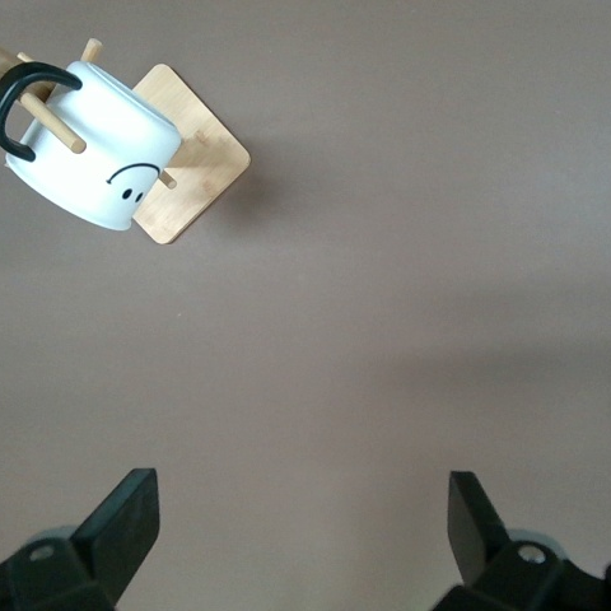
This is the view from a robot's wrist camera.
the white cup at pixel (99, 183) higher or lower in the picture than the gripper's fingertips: higher
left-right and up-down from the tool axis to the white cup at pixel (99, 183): left by 0.15 m, up by 0.13 m
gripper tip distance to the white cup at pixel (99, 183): 0.28 m
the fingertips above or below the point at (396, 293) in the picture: below
